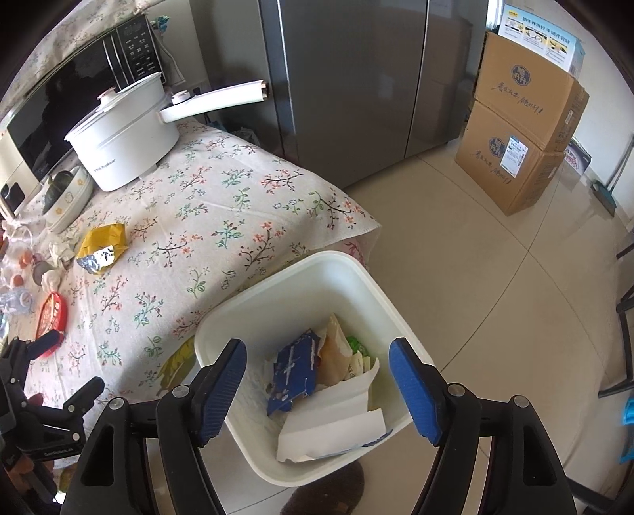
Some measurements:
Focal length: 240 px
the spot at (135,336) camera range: 207 millimeters.
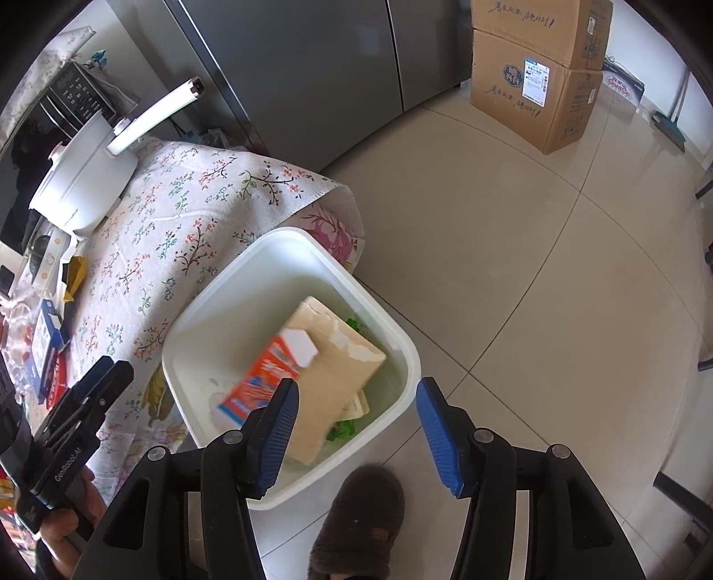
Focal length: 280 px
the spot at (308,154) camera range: 520 millimeters.
